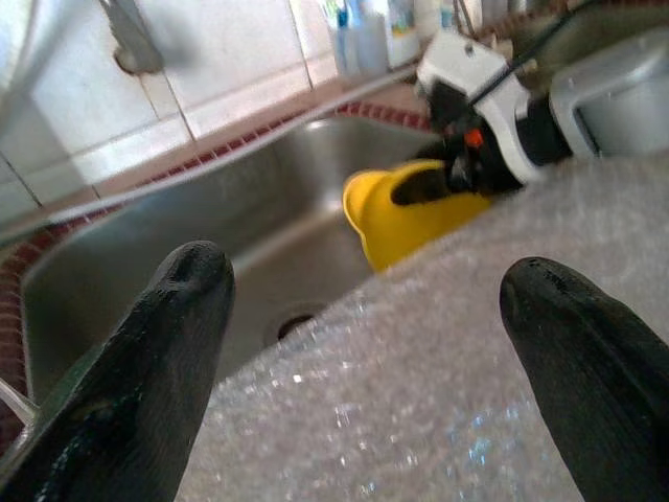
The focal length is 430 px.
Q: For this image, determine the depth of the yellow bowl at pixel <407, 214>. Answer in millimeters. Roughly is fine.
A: 313
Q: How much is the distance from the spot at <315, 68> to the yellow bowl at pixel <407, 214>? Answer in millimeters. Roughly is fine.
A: 397
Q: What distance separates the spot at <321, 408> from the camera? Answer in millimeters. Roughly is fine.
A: 168
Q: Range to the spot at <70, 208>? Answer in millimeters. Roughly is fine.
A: 428
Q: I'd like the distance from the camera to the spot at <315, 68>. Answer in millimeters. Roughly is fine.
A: 617
